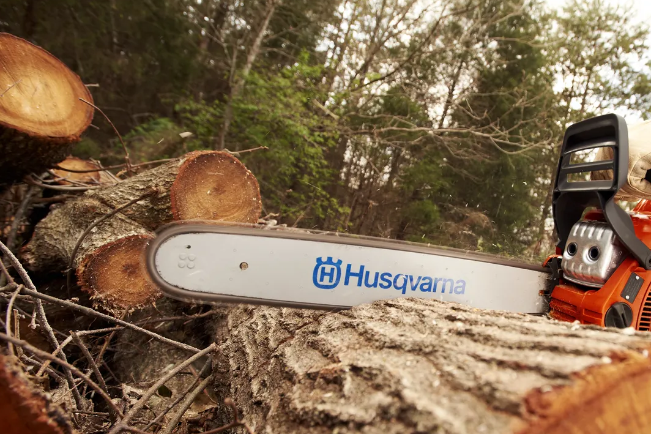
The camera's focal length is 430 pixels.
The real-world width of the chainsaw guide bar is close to 9 cm.
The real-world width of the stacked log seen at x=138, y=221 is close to 24 cm.
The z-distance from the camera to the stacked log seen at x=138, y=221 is 90 cm.
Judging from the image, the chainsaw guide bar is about 49 cm long.
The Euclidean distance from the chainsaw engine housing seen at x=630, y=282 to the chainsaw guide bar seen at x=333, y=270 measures 38 cm.
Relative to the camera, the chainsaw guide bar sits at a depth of 55 cm.
